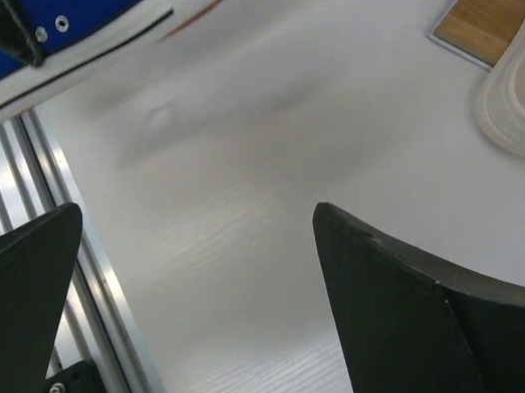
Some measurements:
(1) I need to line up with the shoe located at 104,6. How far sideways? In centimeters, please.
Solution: left 5.7 centimeters
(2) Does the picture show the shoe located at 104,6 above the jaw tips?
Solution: yes
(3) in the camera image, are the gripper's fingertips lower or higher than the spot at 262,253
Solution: higher
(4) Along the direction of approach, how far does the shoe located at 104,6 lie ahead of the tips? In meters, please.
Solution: 0.141 meters
